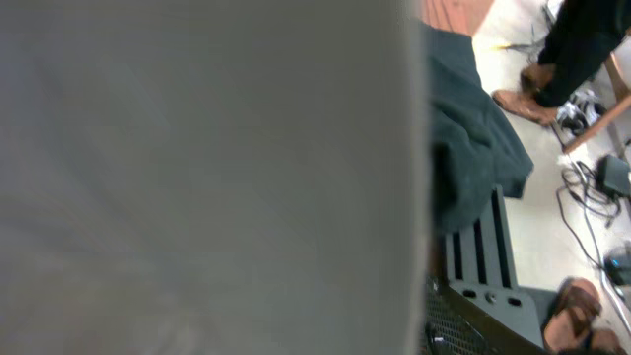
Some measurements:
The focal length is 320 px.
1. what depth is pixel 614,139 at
160.9 centimeters
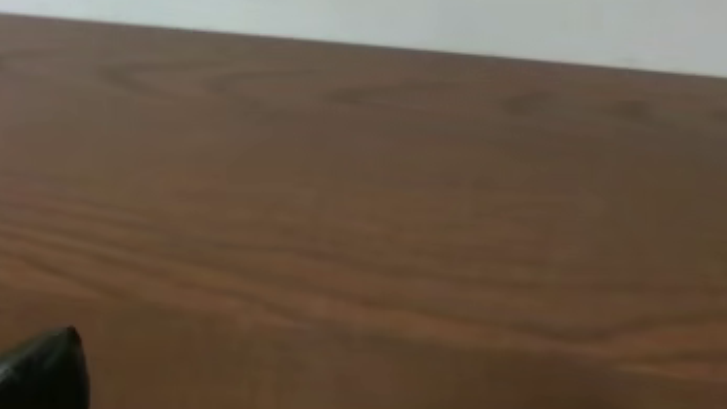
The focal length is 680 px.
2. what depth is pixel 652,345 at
32.3 centimeters
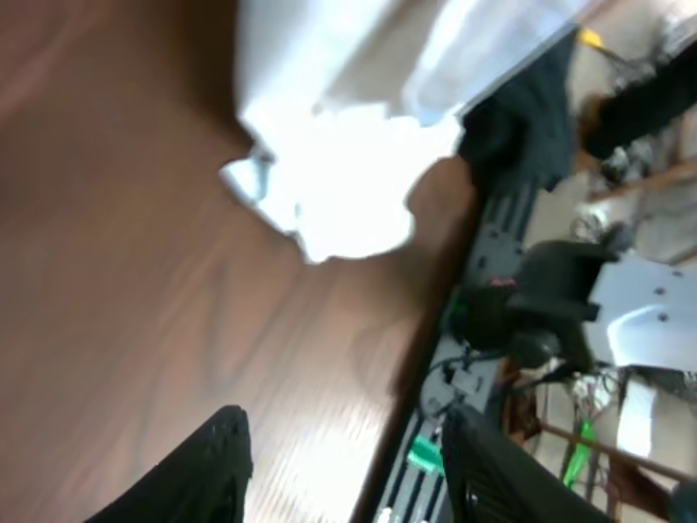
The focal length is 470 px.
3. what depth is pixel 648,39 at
210.7 centimeters
